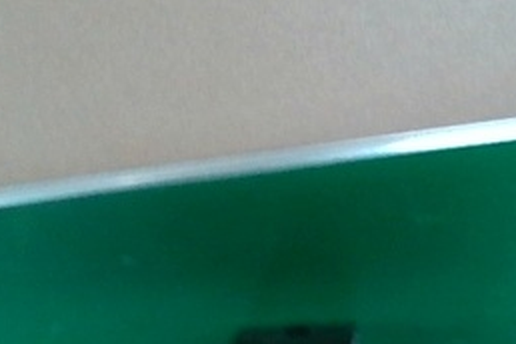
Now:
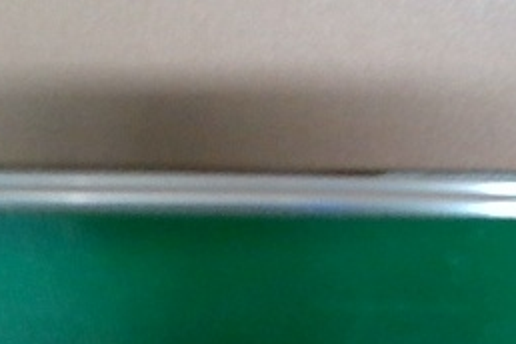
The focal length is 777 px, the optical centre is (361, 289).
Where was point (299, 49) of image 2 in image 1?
[348, 59]
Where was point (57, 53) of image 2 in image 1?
[166, 90]
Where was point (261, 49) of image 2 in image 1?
[319, 63]
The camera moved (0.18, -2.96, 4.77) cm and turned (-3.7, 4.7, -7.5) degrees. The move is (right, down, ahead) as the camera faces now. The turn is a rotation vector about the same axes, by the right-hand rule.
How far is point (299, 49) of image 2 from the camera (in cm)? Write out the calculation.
Same point in image 1: (348, 59)
Lens distortion: small
Corrected for the turn = (348, 59) rotated by (3.7, -4.7, 7.5) degrees = (318, -1)
Shift in y = -1 - 49 = -50 px
Pixels from centre = -1 - 289 = -290 px
Depth = (focal length × move down - pixels from centre × move ahead) / shift = (777 × (-2.96) - (-290) × 4.77) / (-50) = (-2299.92 - (-1383.3)) / (-50) = -916.62 / (-50) = 18.3 cm
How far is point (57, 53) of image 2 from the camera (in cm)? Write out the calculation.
Same point in image 1: (166, 90)
Lens distortion: small
Corrected for the turn = (166, 90) rotated by (3.7, -4.7, 7.5) degrees = (125, 1)
Shift in x = 125 - 57 = 68 px
Pixels from centre = 125 - 361 = -236 px
Depth = (focal length × move right - pixels from centre × move ahead) / shift = (777 × 0.18 - (-236) × 4.77) / 68 = (139.86 - (-1125.72)) / 68 = 1265.58 / 68 = 18.6 cm
